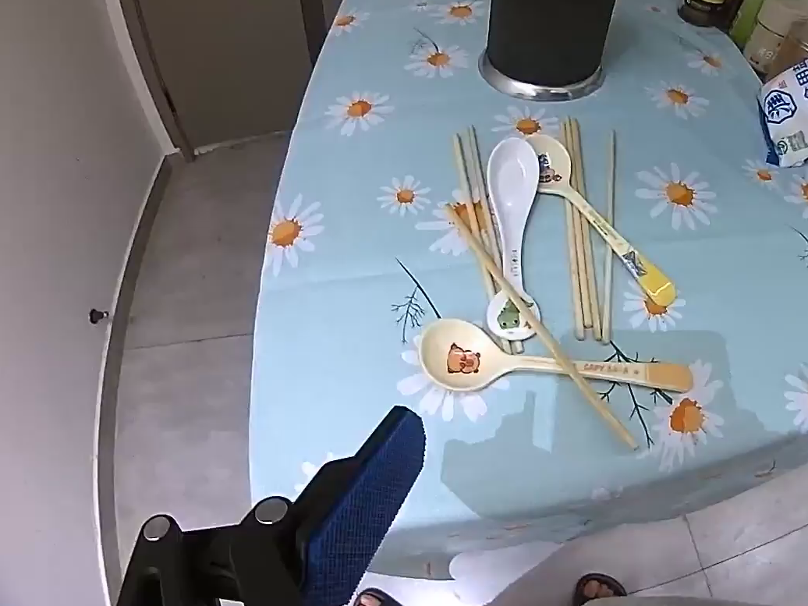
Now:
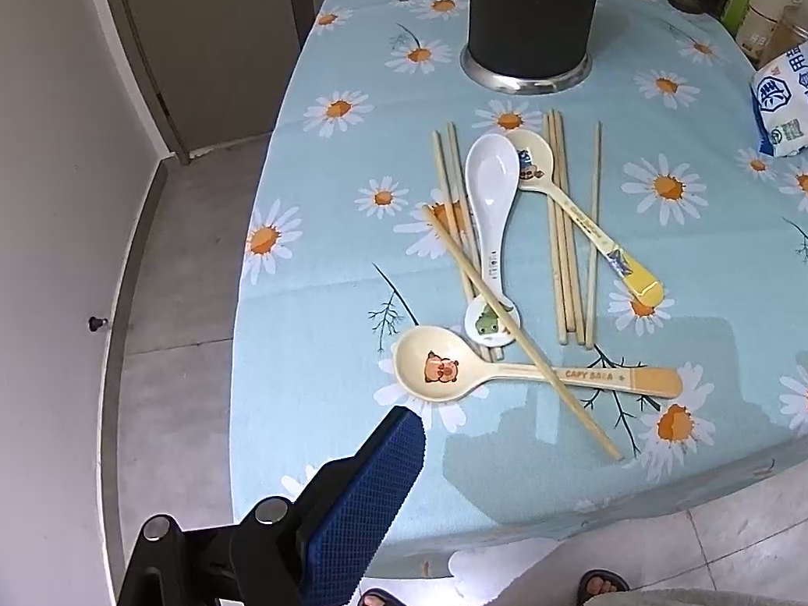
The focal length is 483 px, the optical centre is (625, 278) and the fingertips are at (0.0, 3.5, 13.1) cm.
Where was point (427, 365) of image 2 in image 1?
[450, 357]
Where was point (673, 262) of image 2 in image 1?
[685, 264]
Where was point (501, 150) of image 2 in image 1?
[521, 154]
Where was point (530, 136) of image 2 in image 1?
[549, 141]
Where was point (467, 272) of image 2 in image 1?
[489, 269]
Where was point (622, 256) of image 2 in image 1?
[637, 258]
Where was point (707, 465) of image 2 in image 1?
[717, 456]
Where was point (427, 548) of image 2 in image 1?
[430, 548]
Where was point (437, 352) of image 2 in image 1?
[459, 344]
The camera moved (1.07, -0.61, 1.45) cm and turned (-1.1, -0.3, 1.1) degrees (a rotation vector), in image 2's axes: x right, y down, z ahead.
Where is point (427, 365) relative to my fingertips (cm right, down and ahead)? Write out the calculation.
Same point in image 1: (450, 357)
Lens distortion: too large to triangulate
Depth by eye ≈ 24.0 cm
Right of the camera ≈ -10.5 cm
Down from the camera ≈ 4.7 cm
Offset = (right, down, depth) - fingertips = (-10.5, 4.7, 24.0) - (0.0, 3.5, 13.1) = (-10.5, 1.2, 10.9) cm
Between the fingers? no
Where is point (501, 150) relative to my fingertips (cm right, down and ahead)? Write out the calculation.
Same point in image 1: (521, 154)
Lens distortion: too large to triangulate
Depth by eye ≈ 30.6 cm
Right of the camera ≈ -8.2 cm
Down from the camera ≈ -8.5 cm
Offset = (right, down, depth) - fingertips = (-8.2, -8.5, 30.6) - (0.0, 3.5, 13.1) = (-8.2, -12.0, 17.5) cm
Between the fingers? no
